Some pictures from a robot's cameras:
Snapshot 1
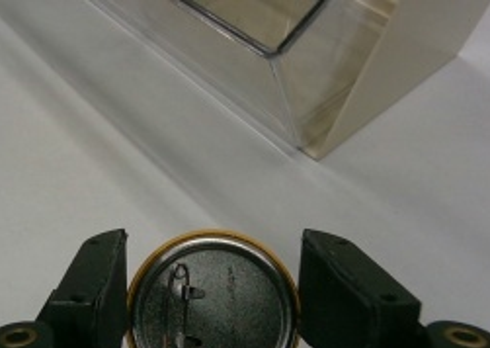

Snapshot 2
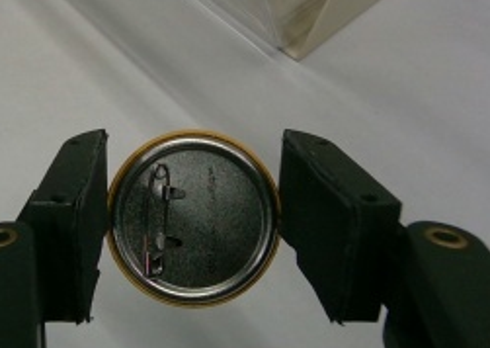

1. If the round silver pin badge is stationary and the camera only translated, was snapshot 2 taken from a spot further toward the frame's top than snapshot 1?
No
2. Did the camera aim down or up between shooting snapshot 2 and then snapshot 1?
Up
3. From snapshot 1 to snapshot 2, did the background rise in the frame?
Yes
